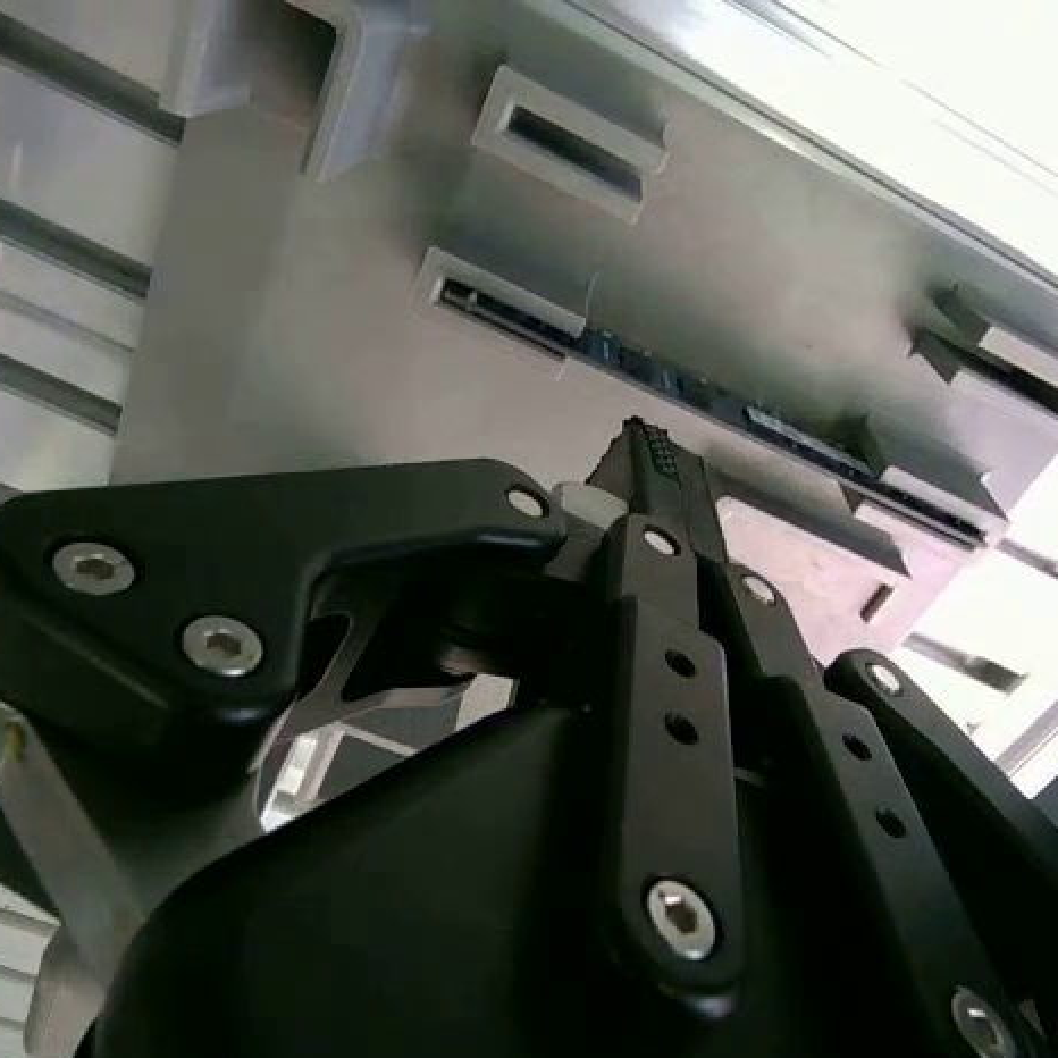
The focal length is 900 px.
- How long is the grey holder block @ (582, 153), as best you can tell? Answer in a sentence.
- It measures roughly 1.3 inches.
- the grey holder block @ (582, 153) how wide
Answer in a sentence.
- It measures about 0.6 inches.
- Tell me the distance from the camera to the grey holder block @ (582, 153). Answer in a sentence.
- It's about 6.8 inches away.
